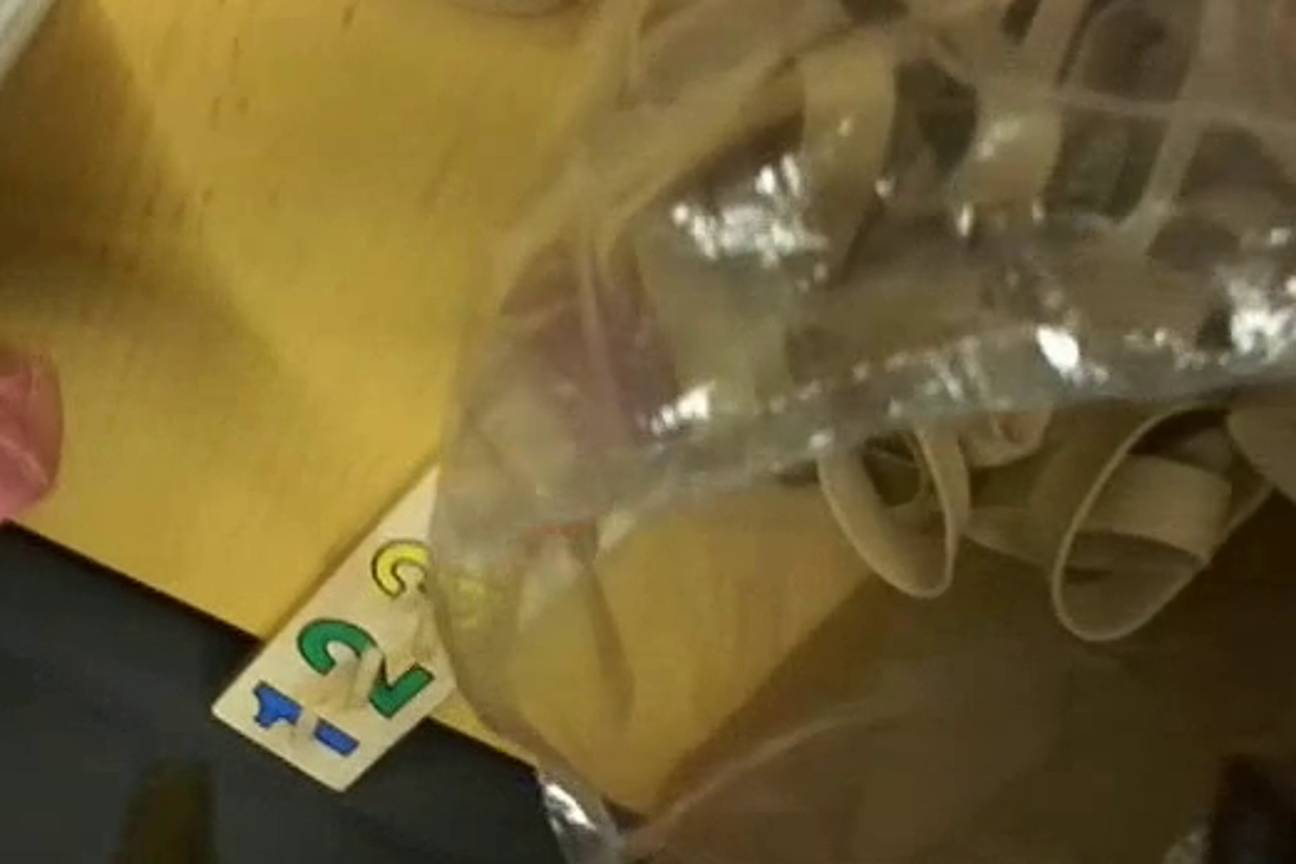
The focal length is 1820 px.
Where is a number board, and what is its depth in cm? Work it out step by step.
Location: (336, 669)
Edges: (316, 589), (445, 706)
Span in pixels = √((445 - 316)² + (706 - 589)²) = 174 px
True span ≈ 5.6 cm
Distance = focal length · true span / span in pixels = 1820 · 5.6 / 174 = 58.6 cm
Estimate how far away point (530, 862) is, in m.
0.616
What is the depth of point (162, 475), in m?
0.553
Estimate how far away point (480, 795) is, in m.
0.609
